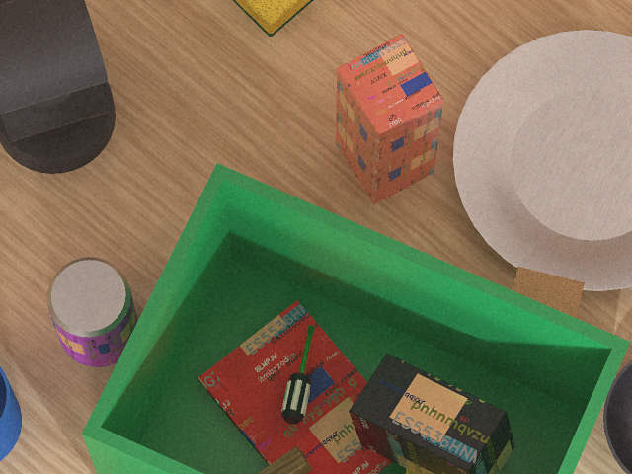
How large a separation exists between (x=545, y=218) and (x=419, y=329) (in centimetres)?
17.1

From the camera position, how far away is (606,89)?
7.762 feet

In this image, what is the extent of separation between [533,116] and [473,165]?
81mm

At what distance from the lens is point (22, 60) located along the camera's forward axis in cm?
202.6

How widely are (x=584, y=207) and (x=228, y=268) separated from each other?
0.338 m

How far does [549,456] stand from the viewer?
225.6 centimetres

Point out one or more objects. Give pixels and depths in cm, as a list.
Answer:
- can (92, 310): 218.8 cm

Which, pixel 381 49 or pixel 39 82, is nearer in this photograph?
pixel 39 82

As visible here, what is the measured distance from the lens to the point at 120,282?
2196 millimetres

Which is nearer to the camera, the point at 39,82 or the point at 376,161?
the point at 39,82

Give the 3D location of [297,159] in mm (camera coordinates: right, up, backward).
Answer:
(-17, 73, -2349)

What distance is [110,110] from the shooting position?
232.9cm

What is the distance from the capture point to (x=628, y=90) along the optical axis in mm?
2364

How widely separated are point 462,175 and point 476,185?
0.016 meters

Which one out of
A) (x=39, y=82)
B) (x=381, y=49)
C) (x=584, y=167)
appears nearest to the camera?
(x=39, y=82)

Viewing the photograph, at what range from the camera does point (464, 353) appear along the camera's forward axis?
226.6 cm

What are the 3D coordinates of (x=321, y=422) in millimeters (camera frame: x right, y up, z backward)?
(5, -168, -2254)

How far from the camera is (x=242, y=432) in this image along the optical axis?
2253mm
